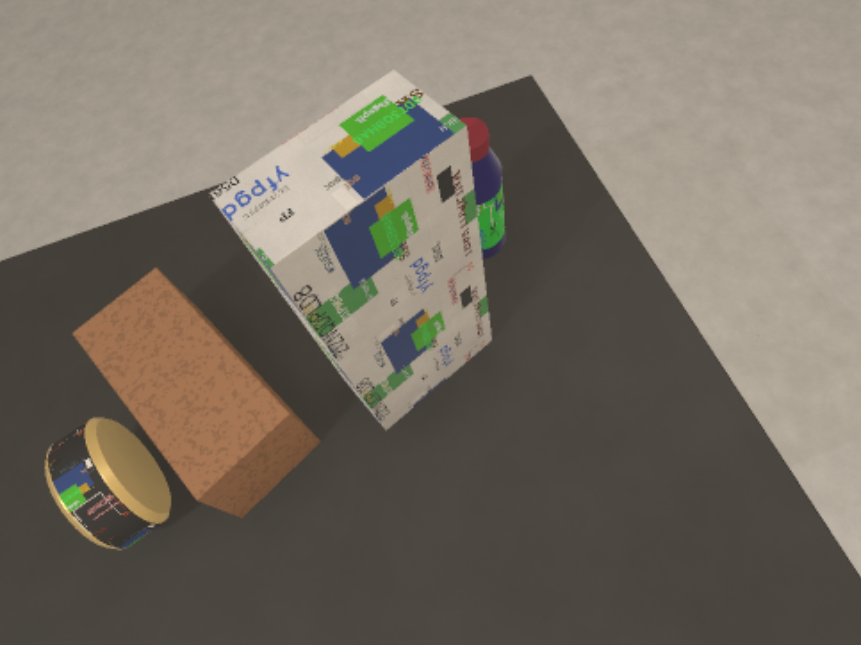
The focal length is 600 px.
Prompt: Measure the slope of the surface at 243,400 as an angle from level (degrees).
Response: 0

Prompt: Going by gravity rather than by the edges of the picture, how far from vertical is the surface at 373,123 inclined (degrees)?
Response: 90

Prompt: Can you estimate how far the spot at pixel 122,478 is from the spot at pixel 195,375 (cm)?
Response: 7.5

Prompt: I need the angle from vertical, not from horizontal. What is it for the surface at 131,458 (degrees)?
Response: 0

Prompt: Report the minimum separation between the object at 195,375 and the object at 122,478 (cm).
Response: 1.8

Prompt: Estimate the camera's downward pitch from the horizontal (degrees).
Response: 63

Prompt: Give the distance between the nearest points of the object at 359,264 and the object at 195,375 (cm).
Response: 4.1

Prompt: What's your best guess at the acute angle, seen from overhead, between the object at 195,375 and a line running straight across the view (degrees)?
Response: 45

